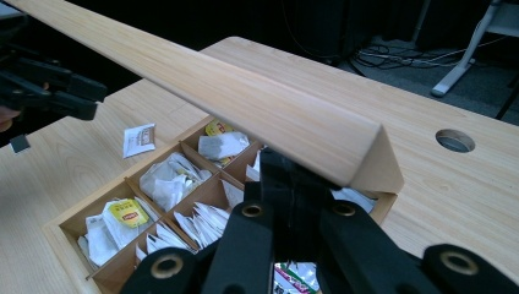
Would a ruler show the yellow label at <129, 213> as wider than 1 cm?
Yes
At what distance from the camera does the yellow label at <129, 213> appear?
It's roughly 25.5 cm from the lens.
